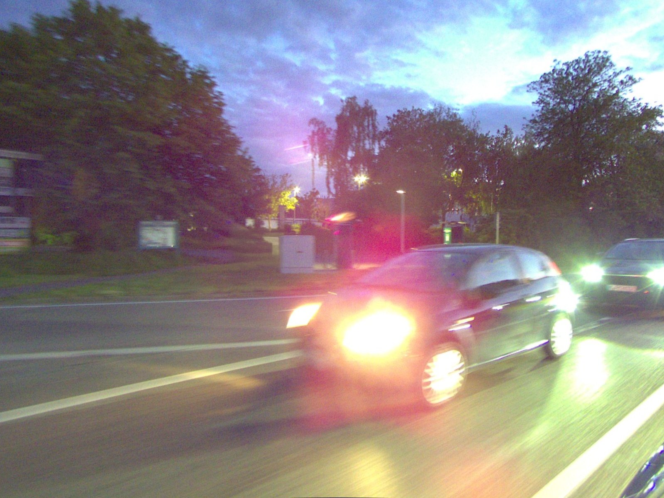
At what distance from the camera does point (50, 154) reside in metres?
20.2

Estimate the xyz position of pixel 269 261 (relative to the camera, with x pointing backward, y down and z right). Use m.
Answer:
(-23.87, 0.71, -3.57)

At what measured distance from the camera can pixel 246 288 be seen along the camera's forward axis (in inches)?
481

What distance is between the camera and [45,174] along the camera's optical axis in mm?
18395

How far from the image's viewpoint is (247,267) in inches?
777

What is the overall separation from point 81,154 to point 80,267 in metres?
6.37

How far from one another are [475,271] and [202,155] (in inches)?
820

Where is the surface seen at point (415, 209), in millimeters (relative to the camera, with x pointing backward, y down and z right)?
(-38010, -3538, 7781)

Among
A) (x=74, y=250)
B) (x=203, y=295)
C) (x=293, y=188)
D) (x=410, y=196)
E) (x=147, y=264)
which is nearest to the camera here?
(x=203, y=295)

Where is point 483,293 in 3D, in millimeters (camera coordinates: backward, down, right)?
(-4105, 432, 1518)

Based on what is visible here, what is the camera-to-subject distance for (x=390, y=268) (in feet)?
15.9

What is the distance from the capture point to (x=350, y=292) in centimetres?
440

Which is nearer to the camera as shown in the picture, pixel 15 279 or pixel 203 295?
pixel 203 295

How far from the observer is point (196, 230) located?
129 ft

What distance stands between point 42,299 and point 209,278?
588cm

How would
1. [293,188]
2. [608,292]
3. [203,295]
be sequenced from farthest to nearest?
[293,188], [203,295], [608,292]

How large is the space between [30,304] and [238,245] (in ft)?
45.3

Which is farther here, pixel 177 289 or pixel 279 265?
pixel 279 265

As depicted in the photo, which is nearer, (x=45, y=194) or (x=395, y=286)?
(x=395, y=286)

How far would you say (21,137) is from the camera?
2067 centimetres

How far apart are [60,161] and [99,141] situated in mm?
1885

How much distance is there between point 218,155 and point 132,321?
54.1 feet

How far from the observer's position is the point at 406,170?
1542 inches
